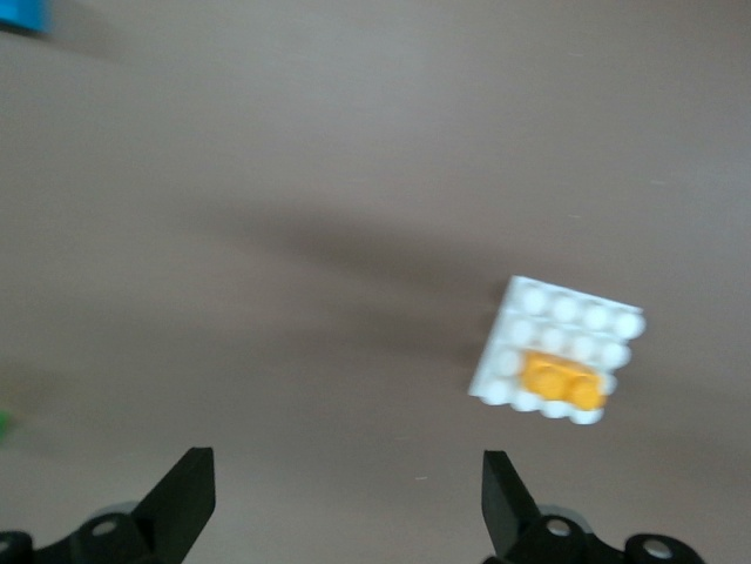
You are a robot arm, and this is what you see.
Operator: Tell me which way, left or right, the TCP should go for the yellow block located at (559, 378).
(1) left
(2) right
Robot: (2)
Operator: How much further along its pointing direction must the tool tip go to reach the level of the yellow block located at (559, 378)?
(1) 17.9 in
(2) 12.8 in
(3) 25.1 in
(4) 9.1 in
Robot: (4)
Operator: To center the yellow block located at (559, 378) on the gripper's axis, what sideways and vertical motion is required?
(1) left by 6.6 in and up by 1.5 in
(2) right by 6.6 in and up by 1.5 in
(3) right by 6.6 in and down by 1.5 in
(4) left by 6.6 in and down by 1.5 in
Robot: (3)
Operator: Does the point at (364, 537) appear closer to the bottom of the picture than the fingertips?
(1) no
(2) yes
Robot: (2)
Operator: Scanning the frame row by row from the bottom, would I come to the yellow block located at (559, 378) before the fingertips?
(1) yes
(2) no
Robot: (2)
